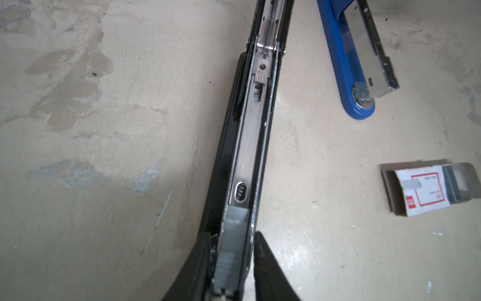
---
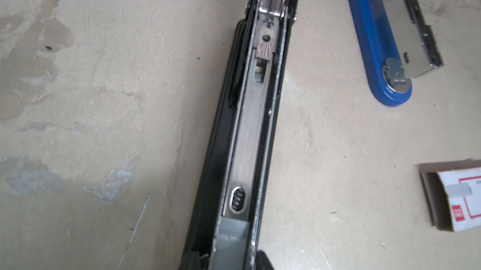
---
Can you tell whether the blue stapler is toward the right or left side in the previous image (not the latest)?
right
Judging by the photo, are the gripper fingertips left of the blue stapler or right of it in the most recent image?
left
